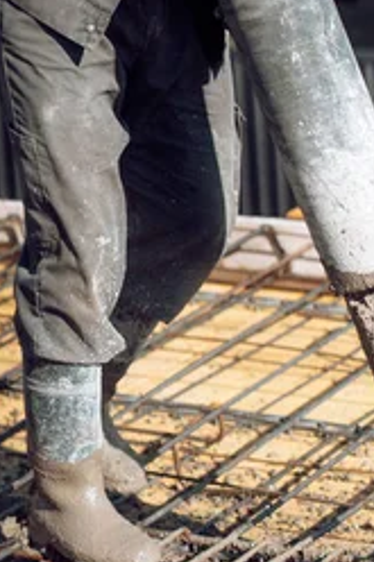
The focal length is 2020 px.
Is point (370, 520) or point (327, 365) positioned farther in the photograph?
point (327, 365)

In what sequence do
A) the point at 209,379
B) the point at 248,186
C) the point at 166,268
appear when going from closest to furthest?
the point at 166,268
the point at 209,379
the point at 248,186

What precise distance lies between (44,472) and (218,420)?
3.05ft

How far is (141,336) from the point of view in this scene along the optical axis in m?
3.72

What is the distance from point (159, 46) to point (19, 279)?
1.56ft

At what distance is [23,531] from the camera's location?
369 cm

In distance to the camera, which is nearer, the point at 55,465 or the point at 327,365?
the point at 55,465

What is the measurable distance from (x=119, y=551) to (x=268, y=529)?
1.52ft

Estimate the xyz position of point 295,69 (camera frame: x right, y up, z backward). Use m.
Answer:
(0.17, 0.33, -3.12)

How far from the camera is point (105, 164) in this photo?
329cm

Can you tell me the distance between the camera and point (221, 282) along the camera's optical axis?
5257mm

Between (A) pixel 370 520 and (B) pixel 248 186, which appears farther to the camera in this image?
(B) pixel 248 186

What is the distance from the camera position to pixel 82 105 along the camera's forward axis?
3264 mm

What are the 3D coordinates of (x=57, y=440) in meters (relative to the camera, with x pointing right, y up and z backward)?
(-0.21, -0.26, -3.34)

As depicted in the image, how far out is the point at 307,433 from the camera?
4.21 metres

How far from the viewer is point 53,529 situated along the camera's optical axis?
133 inches

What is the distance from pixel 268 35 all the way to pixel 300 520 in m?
1.05

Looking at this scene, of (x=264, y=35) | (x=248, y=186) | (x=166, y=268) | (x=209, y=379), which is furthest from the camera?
(x=248, y=186)

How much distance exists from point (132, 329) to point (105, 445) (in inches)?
9.0

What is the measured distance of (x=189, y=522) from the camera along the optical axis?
3.77m

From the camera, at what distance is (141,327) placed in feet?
12.2

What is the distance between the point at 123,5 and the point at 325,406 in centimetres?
131

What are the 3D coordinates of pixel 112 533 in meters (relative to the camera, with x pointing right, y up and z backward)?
(-0.12, -0.41, -3.35)
